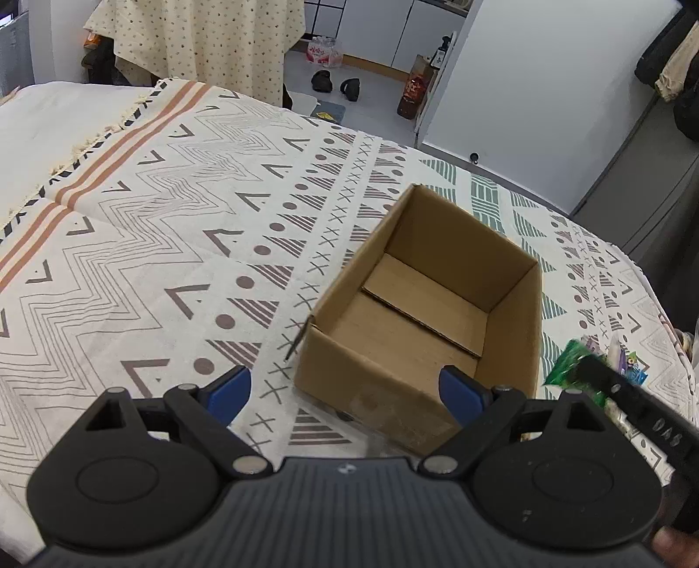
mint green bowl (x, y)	No mint green bowl visible
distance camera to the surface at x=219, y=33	0.521m
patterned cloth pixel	x=174, y=218
